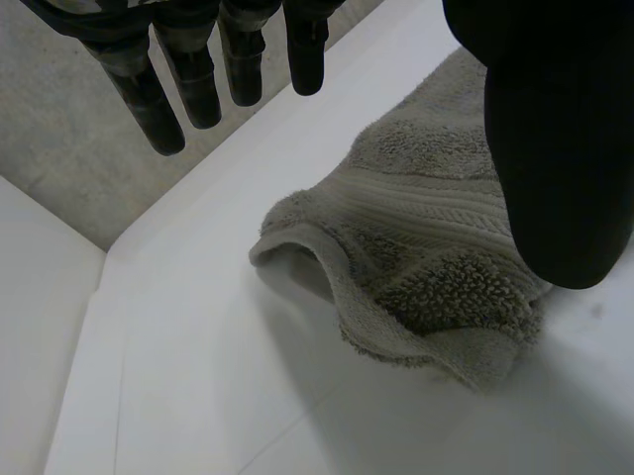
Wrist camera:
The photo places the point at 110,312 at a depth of 41.2 cm.
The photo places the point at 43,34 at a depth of 50.8 cm.
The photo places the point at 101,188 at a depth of 60.4 cm.
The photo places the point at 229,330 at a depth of 25.3 cm.
